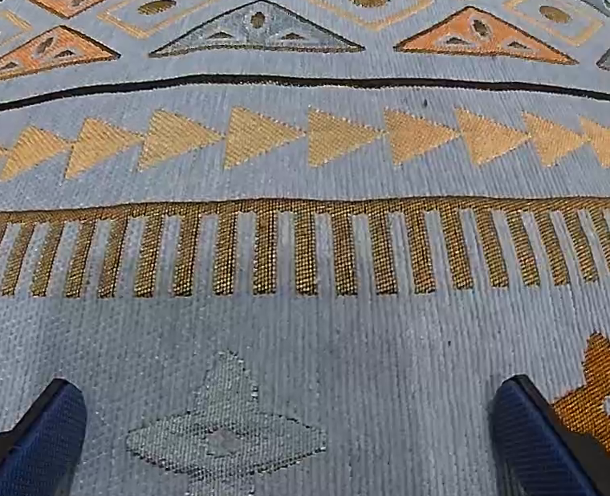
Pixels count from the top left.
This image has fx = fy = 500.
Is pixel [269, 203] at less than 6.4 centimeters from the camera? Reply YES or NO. NO
